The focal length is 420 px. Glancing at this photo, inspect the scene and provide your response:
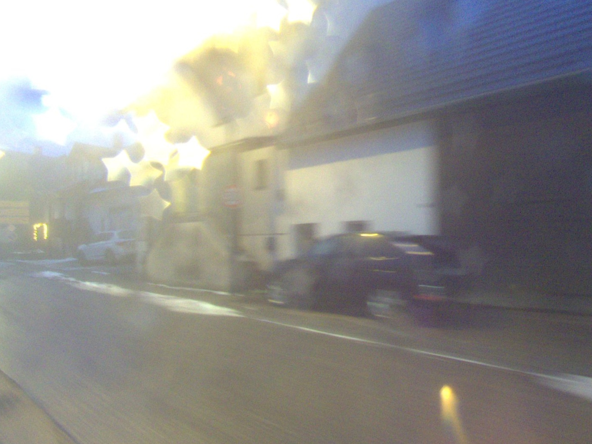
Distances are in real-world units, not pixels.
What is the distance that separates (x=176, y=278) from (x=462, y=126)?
8.84 metres

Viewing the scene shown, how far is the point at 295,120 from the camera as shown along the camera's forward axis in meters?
1.53

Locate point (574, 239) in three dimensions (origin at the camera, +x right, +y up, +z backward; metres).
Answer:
(4.65, -0.28, -6.78)

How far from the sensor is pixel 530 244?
7233mm

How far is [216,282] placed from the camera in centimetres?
1128

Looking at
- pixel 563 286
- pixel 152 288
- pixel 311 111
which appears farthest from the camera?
pixel 152 288

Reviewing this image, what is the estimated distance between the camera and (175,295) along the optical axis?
34.1ft

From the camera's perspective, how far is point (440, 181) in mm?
8475

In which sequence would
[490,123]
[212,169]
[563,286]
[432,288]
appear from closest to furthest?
[432,288] → [563,286] → [490,123] → [212,169]

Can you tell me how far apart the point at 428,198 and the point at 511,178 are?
1756mm

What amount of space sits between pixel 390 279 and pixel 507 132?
353 cm

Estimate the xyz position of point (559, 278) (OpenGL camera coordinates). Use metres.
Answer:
(4.49, -0.94, -6.91)

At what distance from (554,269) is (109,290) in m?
10.9

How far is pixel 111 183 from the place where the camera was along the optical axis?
26.7 metres

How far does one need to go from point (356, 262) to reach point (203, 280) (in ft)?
19.4

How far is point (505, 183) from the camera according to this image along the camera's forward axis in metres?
7.57

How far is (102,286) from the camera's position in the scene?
41.4ft

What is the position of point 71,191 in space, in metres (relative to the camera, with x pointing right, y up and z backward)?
(-15.32, 2.05, -30.15)

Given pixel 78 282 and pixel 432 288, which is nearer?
pixel 432 288

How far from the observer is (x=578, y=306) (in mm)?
6740

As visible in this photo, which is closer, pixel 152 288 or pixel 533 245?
pixel 533 245

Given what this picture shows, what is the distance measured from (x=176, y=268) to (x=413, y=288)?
8.31 metres

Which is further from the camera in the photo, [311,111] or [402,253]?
[402,253]
